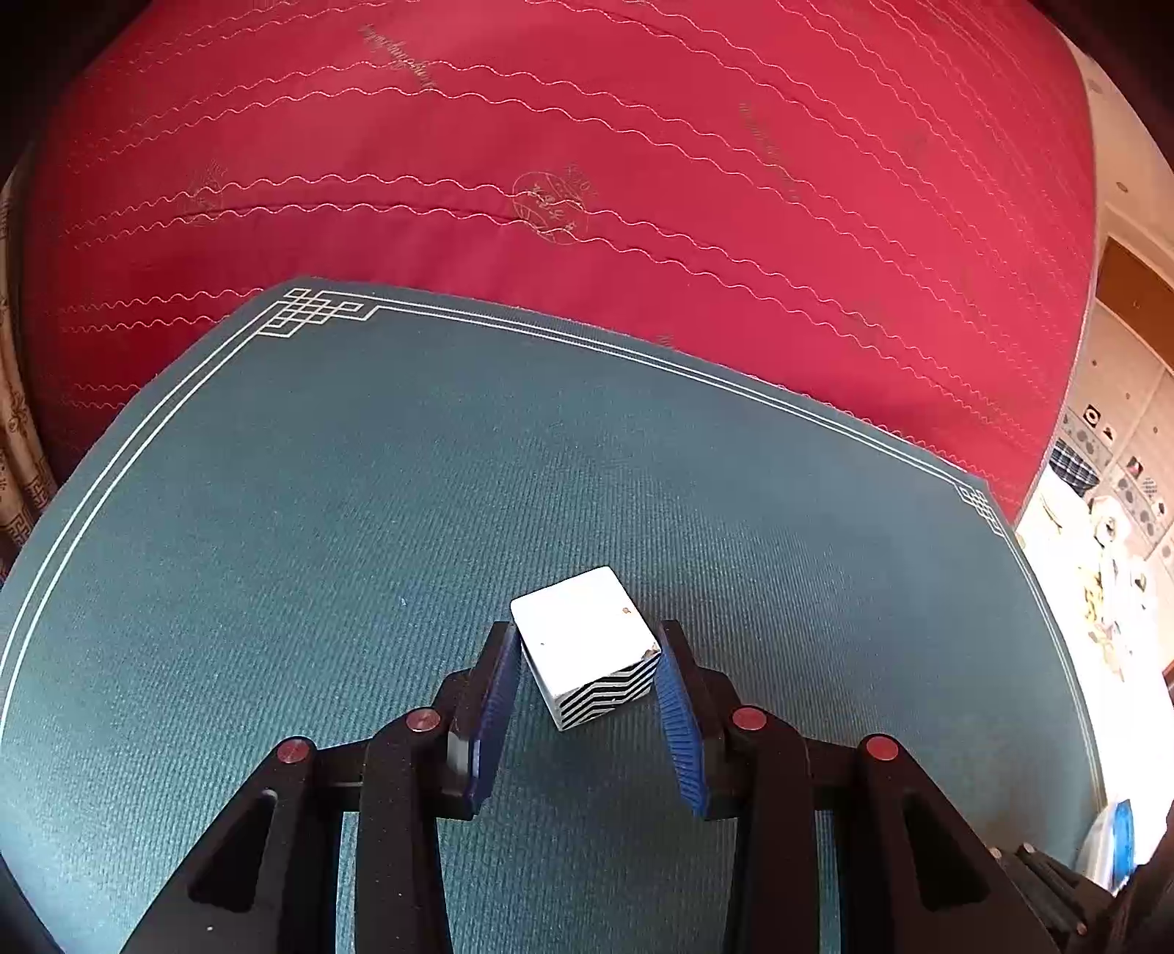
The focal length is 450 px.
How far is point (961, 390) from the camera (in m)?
0.407
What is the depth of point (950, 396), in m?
0.410
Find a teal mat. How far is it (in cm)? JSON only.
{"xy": [294, 514], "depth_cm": 14.7}
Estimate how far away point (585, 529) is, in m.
0.185
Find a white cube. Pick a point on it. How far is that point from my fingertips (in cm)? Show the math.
Where the fingertips would meet: at (588, 633), depth: about 13.1 cm
White cube: at (588, 643), depth: about 11.1 cm
Ahead = object depth - fingertip depth = 11.1 - 13.1 = -2.0 cm
Right of the fingertips: about 0.0 cm
Down from the fingertips: about -0.3 cm
Total distance = sqrt(ahead^2 + right^2 + down^2) = sqrt((-2.0)^2 + 0.0^2 + (-0.3)^2) = 2.0 cm
